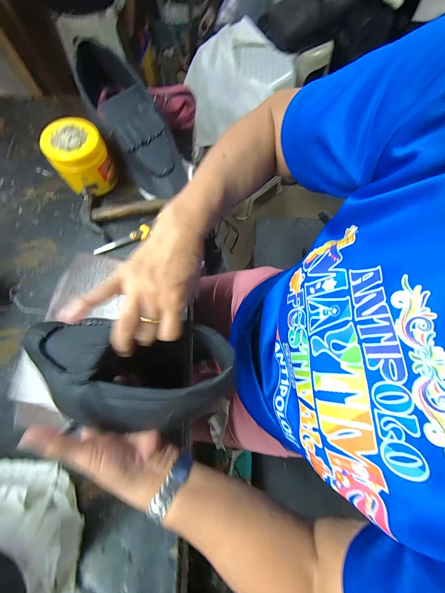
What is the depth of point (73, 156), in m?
0.367
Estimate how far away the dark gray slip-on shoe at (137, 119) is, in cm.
42.1
